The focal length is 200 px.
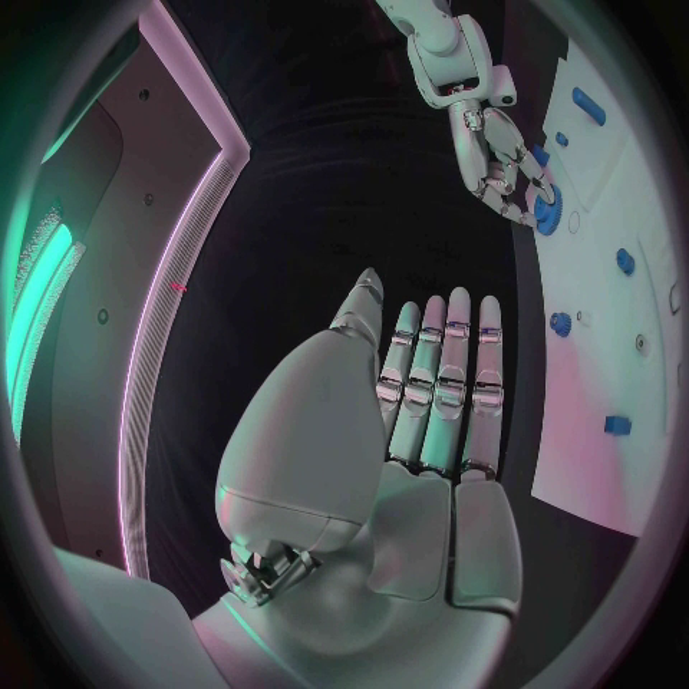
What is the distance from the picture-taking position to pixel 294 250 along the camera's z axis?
78.1 cm

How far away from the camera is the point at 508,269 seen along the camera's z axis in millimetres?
535

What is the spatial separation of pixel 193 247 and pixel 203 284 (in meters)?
0.289

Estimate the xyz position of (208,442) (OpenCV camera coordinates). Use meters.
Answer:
(-0.613, 0.343, 0.693)

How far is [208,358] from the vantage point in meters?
0.789

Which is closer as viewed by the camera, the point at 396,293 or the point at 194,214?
the point at 396,293

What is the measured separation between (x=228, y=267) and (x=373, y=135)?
0.977 m

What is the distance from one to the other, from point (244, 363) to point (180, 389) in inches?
19.99

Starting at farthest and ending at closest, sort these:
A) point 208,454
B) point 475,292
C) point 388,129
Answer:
1. point 388,129
2. point 208,454
3. point 475,292

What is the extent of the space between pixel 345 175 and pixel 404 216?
1.210ft

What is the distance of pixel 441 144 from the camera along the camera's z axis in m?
0.723

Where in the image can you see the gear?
(546, 208)

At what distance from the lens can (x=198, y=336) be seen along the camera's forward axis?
84.3 cm

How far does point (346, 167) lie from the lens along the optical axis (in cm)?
83.1

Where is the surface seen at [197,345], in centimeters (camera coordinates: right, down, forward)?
(-77.5, -0.1, 83.3)

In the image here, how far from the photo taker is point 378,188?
2.453 ft

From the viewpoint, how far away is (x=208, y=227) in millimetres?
1038

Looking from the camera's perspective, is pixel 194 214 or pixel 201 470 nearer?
pixel 201 470
